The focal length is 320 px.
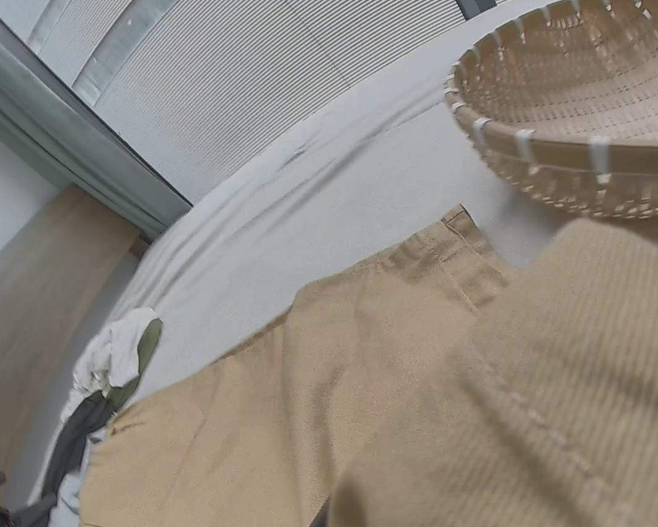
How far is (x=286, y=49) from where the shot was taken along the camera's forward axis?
1054 mm

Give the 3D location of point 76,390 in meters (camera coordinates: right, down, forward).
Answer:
(-0.549, 0.244, 0.554)

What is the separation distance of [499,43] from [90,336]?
1.367 m

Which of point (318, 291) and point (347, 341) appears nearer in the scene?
point (347, 341)

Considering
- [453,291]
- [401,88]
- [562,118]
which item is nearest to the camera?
[453,291]

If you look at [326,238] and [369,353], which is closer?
[369,353]

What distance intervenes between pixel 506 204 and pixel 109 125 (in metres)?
1.562

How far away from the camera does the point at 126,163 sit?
120.0cm

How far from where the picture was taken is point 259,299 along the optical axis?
358 mm

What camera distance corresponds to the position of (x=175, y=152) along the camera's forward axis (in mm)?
1284

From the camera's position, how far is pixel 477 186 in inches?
9.71

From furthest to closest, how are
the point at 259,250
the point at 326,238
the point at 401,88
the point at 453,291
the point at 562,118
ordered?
the point at 401,88 > the point at 259,250 > the point at 326,238 > the point at 562,118 > the point at 453,291

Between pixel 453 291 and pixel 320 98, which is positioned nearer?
pixel 453 291

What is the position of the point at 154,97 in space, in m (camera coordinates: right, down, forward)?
(-0.691, -0.669, 1.154)

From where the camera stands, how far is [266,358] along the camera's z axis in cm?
24.7

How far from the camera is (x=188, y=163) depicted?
130.8cm

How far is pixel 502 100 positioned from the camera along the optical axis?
252 mm

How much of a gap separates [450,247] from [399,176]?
0.558 ft

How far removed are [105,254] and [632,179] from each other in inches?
59.47

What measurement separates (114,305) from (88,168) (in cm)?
56.7

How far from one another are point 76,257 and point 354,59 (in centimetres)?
124.4

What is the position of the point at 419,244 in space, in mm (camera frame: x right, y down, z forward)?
(60, -14, 211)

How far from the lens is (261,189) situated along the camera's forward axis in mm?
683
